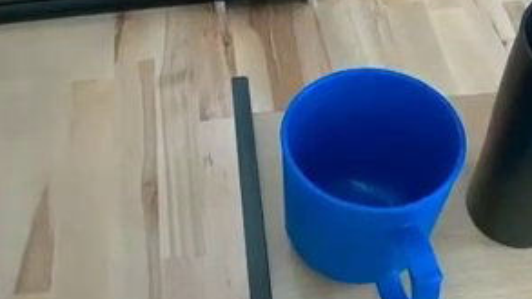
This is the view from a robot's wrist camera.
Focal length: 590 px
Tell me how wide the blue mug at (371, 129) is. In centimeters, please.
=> 7.4 centimeters
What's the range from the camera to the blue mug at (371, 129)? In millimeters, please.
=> 324 millimeters
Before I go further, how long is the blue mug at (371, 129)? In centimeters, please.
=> 11.1 centimeters
